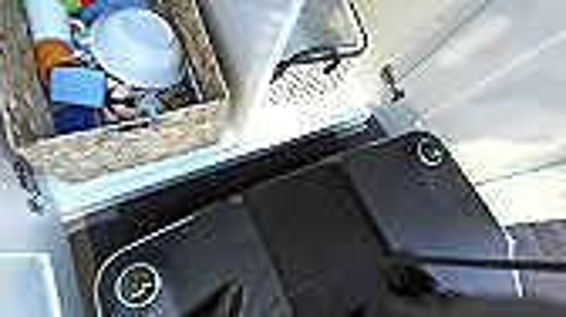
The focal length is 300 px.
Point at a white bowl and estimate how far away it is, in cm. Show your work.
Pixel: (139, 45)
Opposite edges: (92, 48), (180, 48)
Apparent span = 180 − 92 = 88 px
True span ≈ 15.9 cm
Depth = focal length × true span ÷ apparent span = 300 × 15.9 ÷ 88 = 54.2 cm
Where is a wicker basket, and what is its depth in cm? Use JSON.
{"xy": [119, 136], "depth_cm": 47.0}
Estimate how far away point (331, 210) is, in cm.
54.3
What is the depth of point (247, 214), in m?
0.471
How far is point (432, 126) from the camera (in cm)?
71.7
